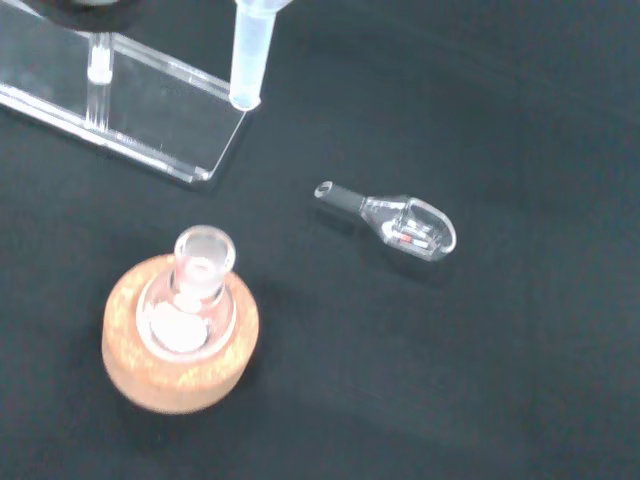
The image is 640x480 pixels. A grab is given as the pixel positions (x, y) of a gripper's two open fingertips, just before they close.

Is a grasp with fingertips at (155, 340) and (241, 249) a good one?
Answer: Yes

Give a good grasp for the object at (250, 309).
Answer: [[136, 250], [263, 311]]

